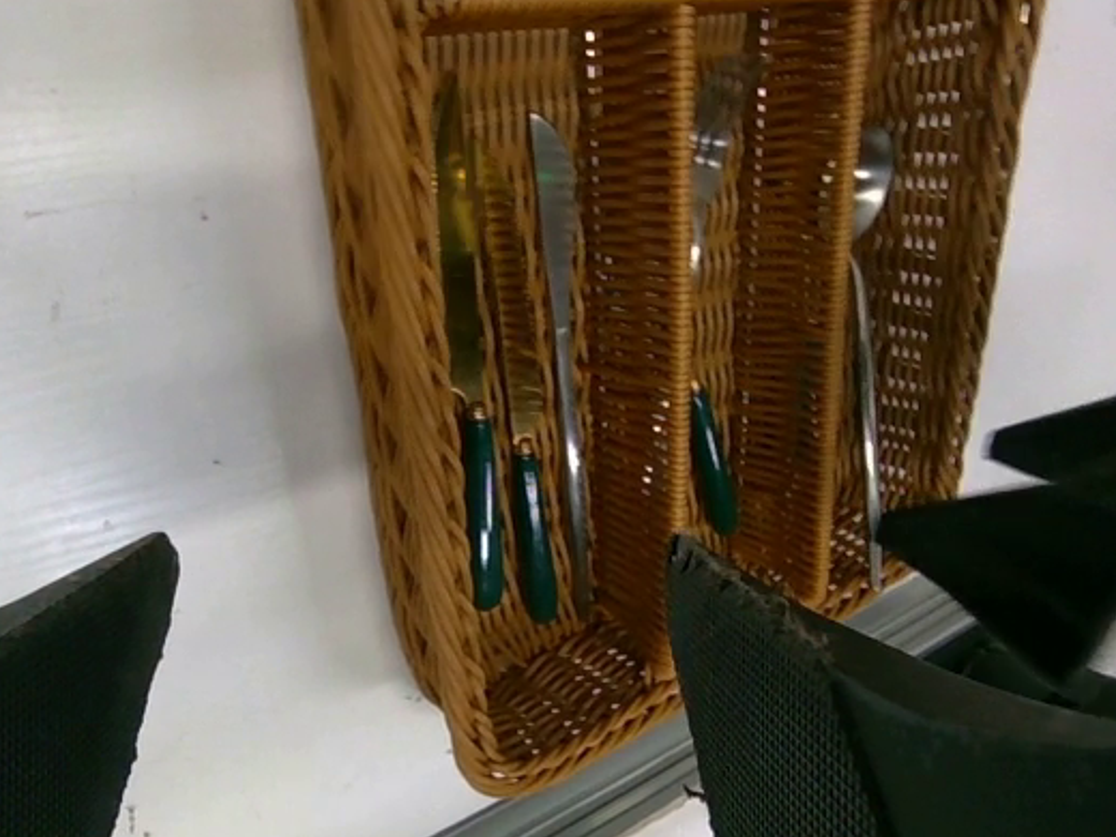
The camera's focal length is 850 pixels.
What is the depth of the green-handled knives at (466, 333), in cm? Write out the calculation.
Physical span ≈ 18.8 cm
Opposite edges: (448, 82), (486, 609)
Apparent span = √((486 - 448)² + (609 - 82)²) = 528 px
Depth = focal length × physical span / apparent span = 850 × 18.8 / 528 = 30.3 cm
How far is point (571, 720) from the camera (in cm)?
33.3
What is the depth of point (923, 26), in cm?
35.4
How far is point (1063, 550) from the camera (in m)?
0.250
